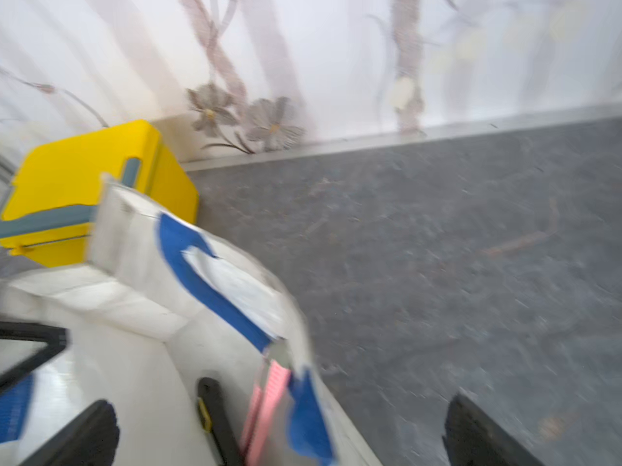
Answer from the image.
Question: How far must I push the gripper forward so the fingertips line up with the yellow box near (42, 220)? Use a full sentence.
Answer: Moving straight along its axis, the tool tip reaches the level of the yellow box near (42, 220) after 12.1in.

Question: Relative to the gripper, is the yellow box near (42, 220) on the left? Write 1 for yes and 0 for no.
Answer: 1

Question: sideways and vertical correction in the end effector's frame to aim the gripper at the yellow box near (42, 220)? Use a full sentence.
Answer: To line the gripper up with the yellow box near (42, 220) in its own frame, it should move 11.5in left and 3.2in down.

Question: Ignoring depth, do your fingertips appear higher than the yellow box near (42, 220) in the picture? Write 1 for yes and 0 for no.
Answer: 0.

